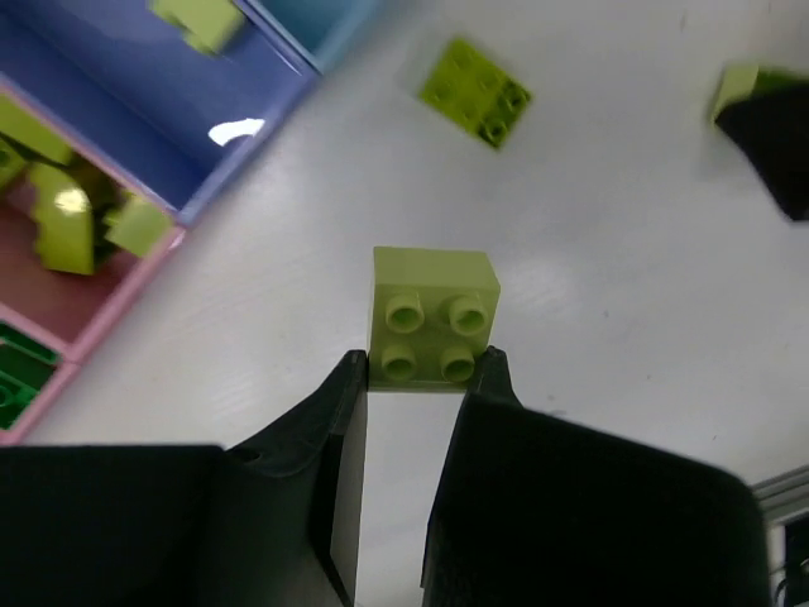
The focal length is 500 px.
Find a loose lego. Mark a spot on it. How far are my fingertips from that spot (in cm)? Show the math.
Where the fingertips would meet: pixel (384, 363), depth: about 14.9 cm
Loose lego: pixel (474, 90), depth: about 23.1 cm
Forward = object depth - fingertip depth = 23.1 - 14.9 = 8.2 cm
Right of the fingertips: about 3.9 cm
Down from the fingertips: about -11.8 cm
Total distance = sqrt(forward^2 + right^2 + down^2) = sqrt(8.2^2 + 3.9^2 + (-11.8)^2) = 14.9 cm
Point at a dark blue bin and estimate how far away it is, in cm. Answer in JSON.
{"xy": [140, 114], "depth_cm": 22.9}
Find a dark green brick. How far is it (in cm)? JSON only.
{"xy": [18, 374], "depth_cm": 25.1}
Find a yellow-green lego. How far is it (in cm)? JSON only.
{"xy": [435, 304], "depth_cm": 12.8}
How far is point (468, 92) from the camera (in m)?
0.231
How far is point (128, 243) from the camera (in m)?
0.222
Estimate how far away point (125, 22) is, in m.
0.215
